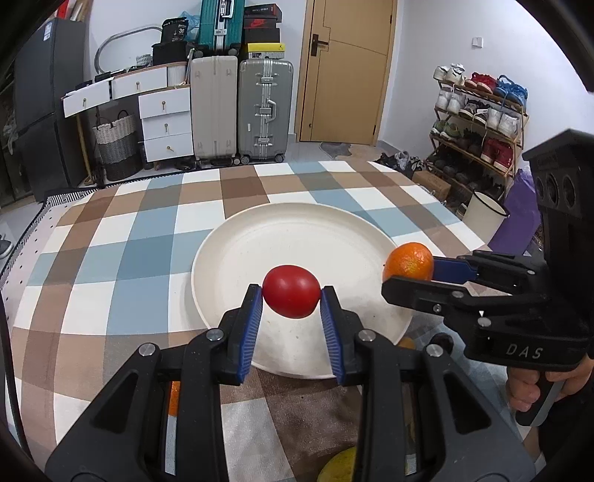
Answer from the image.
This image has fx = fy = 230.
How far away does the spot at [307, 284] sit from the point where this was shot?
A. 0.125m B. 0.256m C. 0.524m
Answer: A
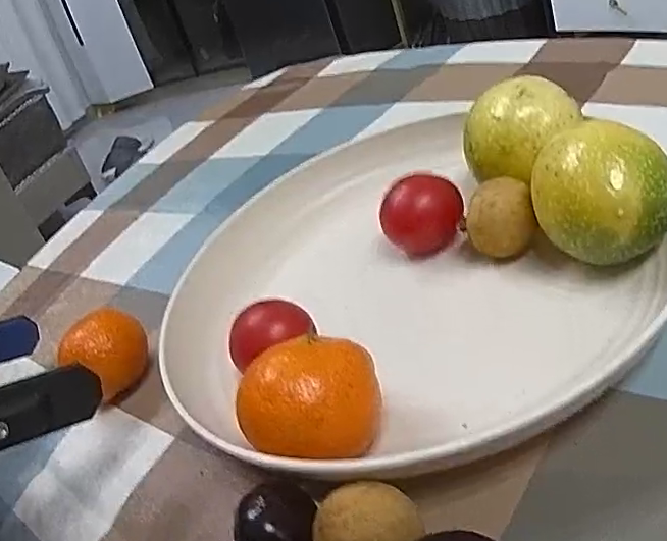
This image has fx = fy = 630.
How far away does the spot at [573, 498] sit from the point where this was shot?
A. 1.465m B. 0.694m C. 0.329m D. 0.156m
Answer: D
